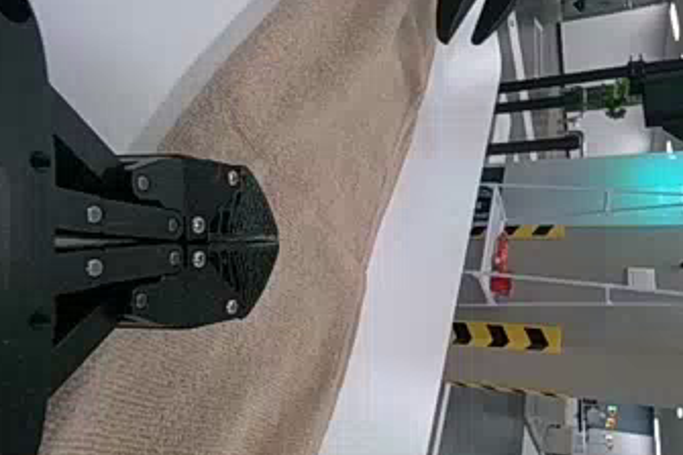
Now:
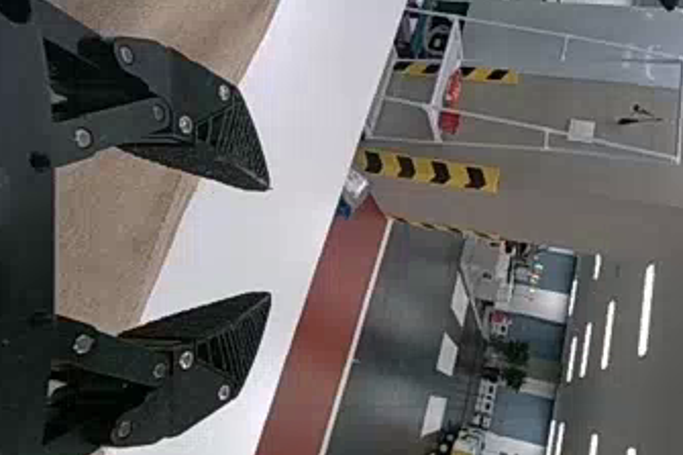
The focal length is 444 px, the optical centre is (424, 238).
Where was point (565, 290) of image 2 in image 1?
[647, 432]
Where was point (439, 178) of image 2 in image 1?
[497, 342]
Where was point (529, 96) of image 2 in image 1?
[579, 249]
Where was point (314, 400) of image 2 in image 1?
out of view
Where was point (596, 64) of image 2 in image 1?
[642, 211]
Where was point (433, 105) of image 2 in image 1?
[483, 271]
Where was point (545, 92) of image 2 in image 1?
[595, 243]
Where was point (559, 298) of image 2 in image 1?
[642, 443]
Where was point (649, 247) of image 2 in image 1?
out of view
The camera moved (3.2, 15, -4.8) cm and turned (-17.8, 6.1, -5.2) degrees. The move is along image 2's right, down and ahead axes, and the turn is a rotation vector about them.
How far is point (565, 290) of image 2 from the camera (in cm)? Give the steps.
Same point in image 1: (647, 432)
Lens distortion: small
Corrected for the turn = (647, 432) rotated by (17.8, -6.1, 5.2) degrees = (565, 293)
Disparity in y = 293 - 290 = 3 px, too small to triangulate
Estimated depth ≈ 1440.8 cm
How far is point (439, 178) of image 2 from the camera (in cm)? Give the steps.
Same point in image 1: (497, 342)
Lens distortion: small
Corrected for the turn = (497, 342) rotated by (17.8, -6.1, 5.2) degrees = (444, 206)
Disparity in y = 206 - 178 = 28 px
Pixels from centre = 206 - 238 = -32 px
Depth = (focal length * move down - pixels from centre * move ahead) / disparity = (444 * 15 - (-32) * (-4.8)) / 28 = (6660 - 153.6) / 28 = 6506.4 / 28 = 232.4 cm
